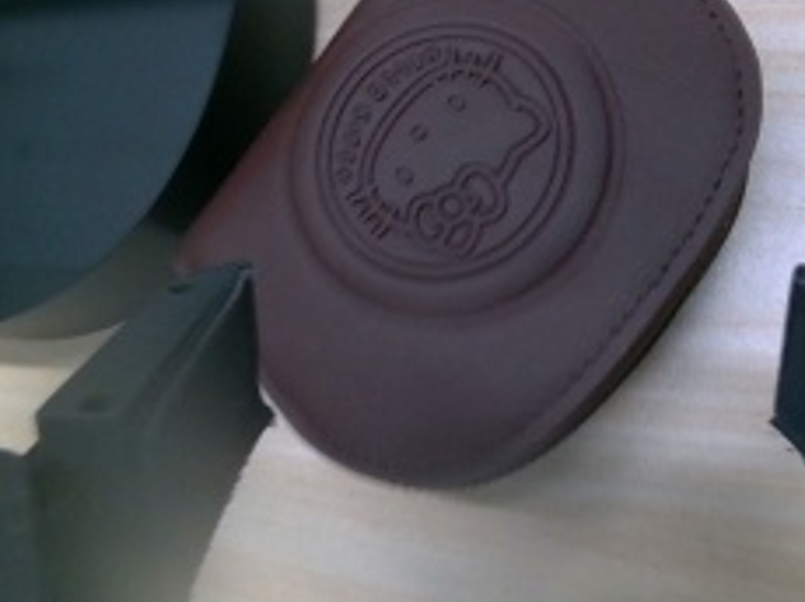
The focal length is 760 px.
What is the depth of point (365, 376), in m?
0.13
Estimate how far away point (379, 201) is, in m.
0.14
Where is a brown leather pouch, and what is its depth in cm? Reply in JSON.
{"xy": [474, 208], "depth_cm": 13.3}
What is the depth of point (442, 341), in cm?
13.1
